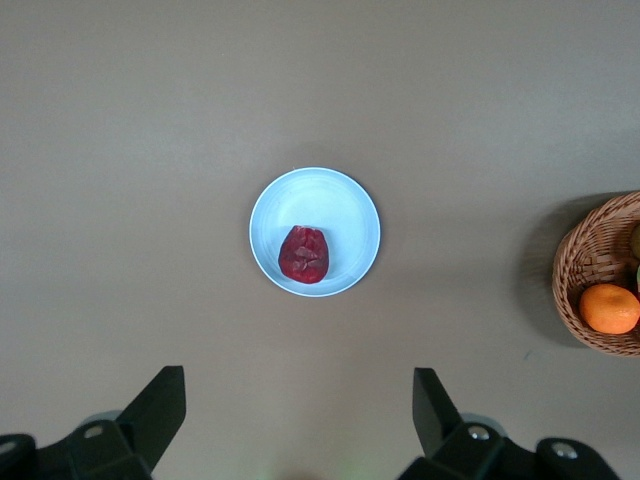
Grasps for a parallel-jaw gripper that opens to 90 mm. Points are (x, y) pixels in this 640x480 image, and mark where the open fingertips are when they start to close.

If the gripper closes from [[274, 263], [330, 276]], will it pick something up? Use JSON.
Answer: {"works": true}

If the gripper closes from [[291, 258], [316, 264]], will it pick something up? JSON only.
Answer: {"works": false, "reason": "too_narrow"}

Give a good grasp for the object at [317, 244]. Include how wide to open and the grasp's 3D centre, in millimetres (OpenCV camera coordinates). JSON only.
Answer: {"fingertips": [[278, 243], [334, 265]], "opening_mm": 90, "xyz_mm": [-25, 15, 583]}

